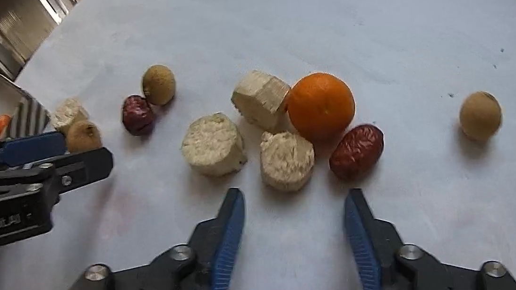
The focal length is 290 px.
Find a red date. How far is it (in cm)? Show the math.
Pixel: (356, 150)
Endpoints: (338, 178), (376, 126)
Size in pixels = √((376 - 338)² + (178 - 126)²) = 64 px
Actual size ≈ 2.9 cm
Depth = focal length × actual size / size in pixels = 290 × 2.9 / 64 = 13.1 cm
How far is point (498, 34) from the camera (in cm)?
16.2
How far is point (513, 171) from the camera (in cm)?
11.7
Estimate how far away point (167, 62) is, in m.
0.20
